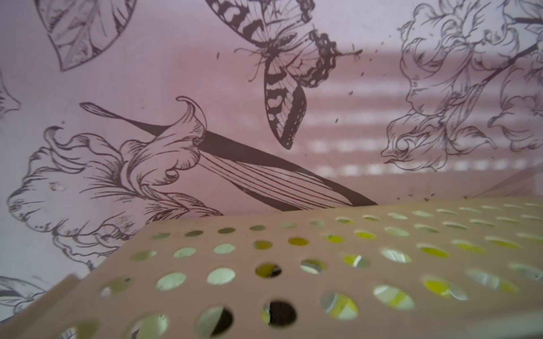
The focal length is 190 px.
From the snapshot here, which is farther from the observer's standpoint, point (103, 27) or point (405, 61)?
point (405, 61)

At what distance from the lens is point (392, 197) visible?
0.410ft

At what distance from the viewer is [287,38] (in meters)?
0.103

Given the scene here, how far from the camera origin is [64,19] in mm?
89

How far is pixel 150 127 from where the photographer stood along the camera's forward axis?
100 millimetres

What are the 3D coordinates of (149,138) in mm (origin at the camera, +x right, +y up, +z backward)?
(-59, 14, -101)

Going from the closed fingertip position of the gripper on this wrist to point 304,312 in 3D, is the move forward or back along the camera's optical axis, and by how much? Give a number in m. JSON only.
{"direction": "back", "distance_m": 0.050}

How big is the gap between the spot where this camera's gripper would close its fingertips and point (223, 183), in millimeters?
49

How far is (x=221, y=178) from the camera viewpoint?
0.109 metres

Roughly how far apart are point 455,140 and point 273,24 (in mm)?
135

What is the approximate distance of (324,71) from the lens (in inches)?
4.25

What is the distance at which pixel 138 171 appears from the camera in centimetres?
10.3

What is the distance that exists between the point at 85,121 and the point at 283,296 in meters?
0.118

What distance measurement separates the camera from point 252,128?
0.107 m

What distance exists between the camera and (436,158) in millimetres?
125

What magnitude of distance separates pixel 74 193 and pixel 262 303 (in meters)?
0.113

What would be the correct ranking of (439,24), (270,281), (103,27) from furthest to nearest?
(439,24)
(103,27)
(270,281)

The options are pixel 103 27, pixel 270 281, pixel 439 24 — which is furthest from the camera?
pixel 439 24

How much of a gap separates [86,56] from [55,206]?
74mm

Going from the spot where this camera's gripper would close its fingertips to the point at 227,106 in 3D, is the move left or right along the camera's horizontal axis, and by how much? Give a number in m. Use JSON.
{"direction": "left", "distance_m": 0.019}

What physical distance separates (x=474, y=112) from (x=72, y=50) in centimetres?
23.4

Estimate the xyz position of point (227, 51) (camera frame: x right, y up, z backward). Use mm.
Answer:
(-18, 57, -100)

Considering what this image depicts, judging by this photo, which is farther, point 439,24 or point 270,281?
point 439,24

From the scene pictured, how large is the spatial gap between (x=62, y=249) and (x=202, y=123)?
10.0 cm

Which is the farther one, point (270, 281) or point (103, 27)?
point (103, 27)

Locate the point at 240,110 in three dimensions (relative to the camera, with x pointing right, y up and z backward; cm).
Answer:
(-1.2, 2.9, -10.5)

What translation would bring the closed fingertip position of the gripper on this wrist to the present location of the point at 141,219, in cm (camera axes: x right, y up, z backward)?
(-6.8, 2.3, -1.1)
